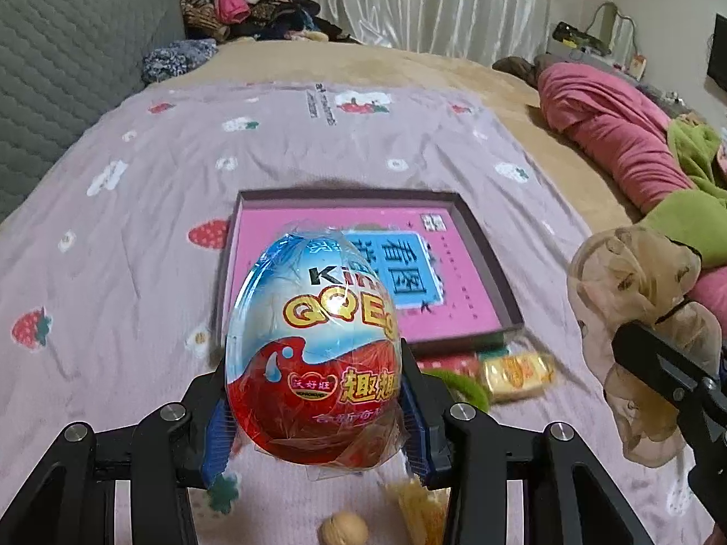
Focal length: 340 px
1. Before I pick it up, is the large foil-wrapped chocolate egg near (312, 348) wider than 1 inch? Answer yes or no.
yes
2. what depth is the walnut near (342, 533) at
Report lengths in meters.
Depth: 0.178 meters.
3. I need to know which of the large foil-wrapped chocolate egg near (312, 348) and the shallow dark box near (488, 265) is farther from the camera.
It would be the shallow dark box.
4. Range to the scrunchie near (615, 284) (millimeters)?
Depth: 97 millimeters.
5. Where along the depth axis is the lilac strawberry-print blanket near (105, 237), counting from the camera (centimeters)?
The depth is 39.2 centimeters.
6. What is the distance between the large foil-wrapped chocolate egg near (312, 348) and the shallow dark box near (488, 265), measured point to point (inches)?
Straight line: 14.3 inches.
